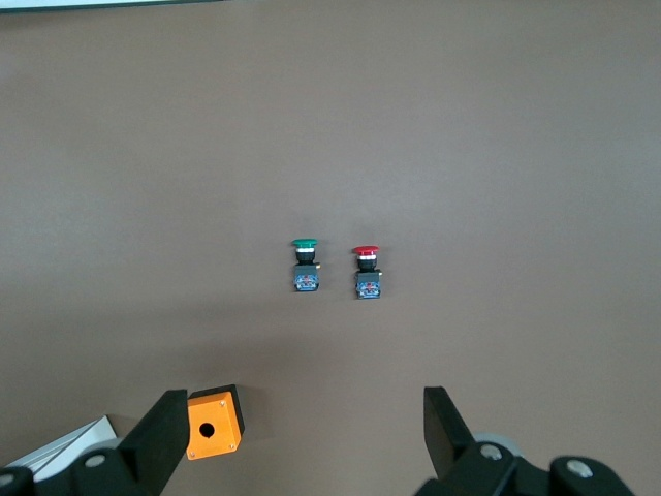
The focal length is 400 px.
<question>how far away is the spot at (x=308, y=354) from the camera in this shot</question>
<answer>Its depth is about 0.64 m.</answer>
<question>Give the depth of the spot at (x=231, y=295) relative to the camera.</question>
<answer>Close to 0.63 m.</answer>
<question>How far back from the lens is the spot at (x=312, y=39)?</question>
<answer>It's 0.61 m away.</answer>
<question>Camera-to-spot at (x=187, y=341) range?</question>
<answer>0.63 m.</answer>
